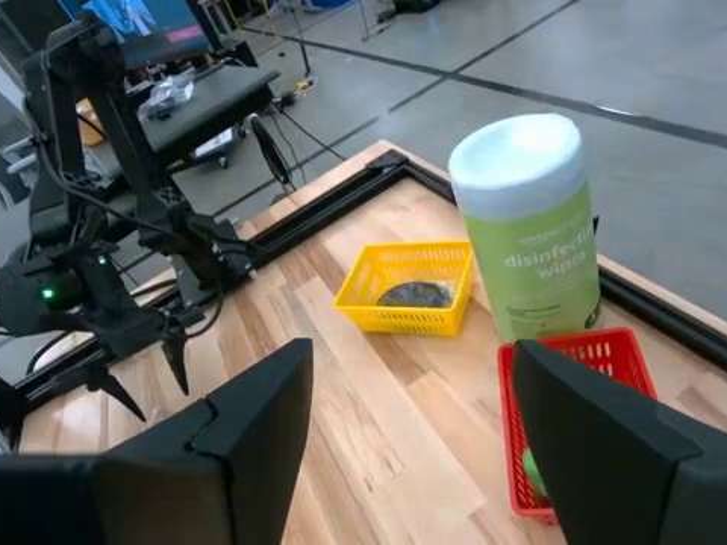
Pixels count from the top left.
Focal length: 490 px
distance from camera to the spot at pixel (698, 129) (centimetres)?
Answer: ~216.9 centimetres
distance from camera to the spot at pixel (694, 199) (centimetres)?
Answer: ~187.2 centimetres
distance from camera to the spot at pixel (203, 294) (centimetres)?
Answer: ~78.9 centimetres
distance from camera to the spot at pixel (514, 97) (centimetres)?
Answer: ~304.6 centimetres
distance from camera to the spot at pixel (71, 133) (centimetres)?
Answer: ~56.9 centimetres
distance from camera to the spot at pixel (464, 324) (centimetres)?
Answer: ~56.4 centimetres
